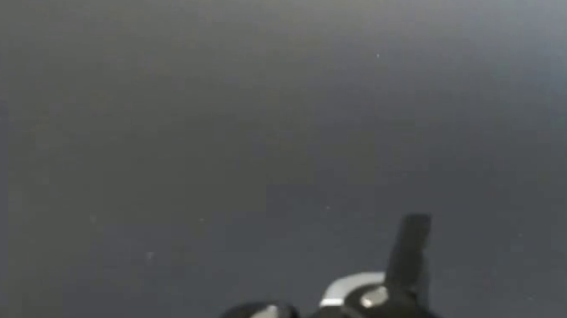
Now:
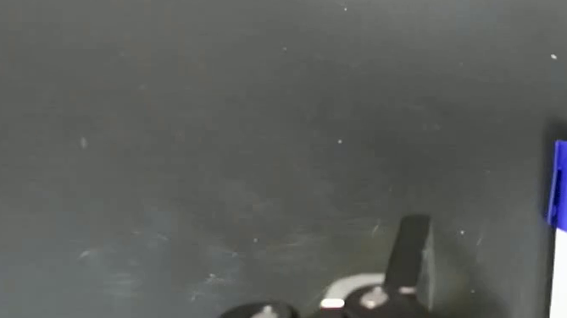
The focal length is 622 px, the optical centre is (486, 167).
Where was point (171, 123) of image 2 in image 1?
[446, 310]
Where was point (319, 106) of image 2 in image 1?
[516, 284]
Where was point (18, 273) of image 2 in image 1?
out of view
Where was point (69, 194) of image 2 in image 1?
out of view
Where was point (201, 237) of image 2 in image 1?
out of view
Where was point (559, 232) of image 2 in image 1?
out of view
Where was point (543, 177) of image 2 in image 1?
out of view
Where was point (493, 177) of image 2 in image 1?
out of view
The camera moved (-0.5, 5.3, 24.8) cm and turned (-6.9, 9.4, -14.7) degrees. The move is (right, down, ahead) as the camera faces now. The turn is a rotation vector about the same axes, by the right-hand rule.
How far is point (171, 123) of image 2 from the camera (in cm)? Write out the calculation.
Same point in image 1: (446, 310)
Lens distortion: small
Without the rotation = (446, 310) rotated by (6.9, -9.4, 14.7) degrees = (318, 208)
Disparity in x = 318 - 171 = 147 px
Pixels from centre = 318 - 486 = -168 px
Depth = (focal length × move right - pixels from centre × move ahead) / disparity = (622 × (-0.5) - (-168) × 24.8) / 147 = (-311 - (-4166.4)) / 147 = 3855.4 / 147 = 26.2 cm
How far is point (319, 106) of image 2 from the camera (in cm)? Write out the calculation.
Same point in image 1: (516, 284)
Lens distortion: small
Without the rotation = (516, 284) rotated by (6.9, -9.4, 14.7) degrees = (394, 200)
Disparity in y = 200 - 106 = 94 px
Pixels from centre = 200 - 167 = 33 px
Depth = (focal length × move down - pixels from centre × move ahead) / disparity = (622 × 5.3 - 33 × 24.8) / 94 = (3296.6 - 818.4) / 94 = 2478.2 / 94 = 26.4 cm
